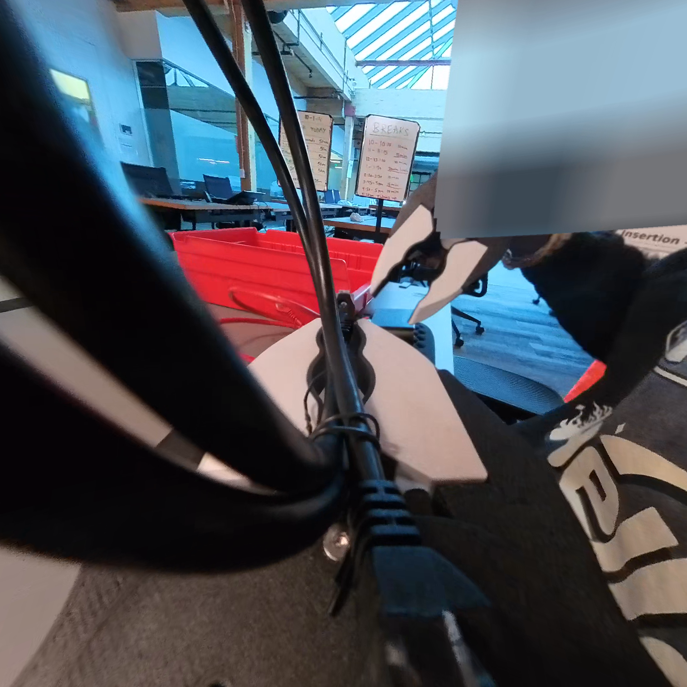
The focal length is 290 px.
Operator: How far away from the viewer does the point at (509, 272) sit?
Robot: Depth: 4492 mm.
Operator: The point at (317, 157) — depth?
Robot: 1402 mm or so.
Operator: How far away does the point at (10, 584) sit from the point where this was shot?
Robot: The depth is 129 mm.
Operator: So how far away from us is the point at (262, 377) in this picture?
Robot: 91 mm, roughly.
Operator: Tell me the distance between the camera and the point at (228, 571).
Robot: Close to 45 mm.
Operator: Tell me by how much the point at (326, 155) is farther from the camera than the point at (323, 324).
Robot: Around 1296 mm deeper.
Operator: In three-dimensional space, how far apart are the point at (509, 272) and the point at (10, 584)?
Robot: Just about 5292 mm.
